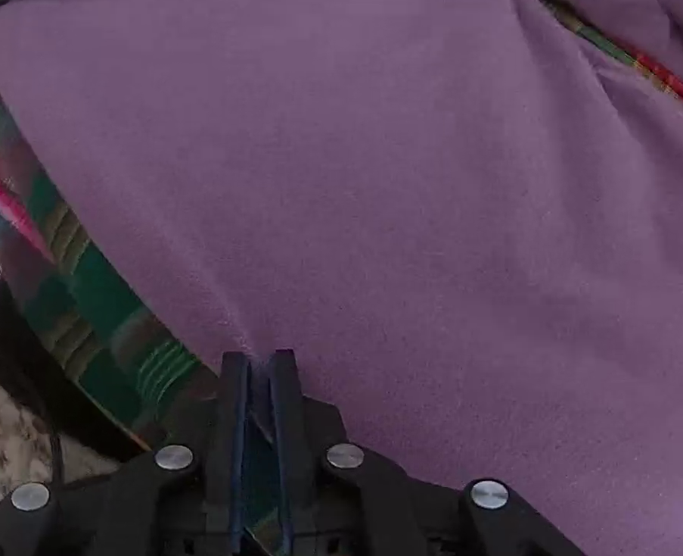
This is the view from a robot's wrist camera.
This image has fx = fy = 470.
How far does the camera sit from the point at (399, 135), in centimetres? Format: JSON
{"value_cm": 15.8}

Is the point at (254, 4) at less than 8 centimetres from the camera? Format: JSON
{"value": false}

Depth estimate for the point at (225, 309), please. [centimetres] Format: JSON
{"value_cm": 13.4}

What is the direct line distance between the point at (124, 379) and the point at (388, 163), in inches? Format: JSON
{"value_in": 5.5}

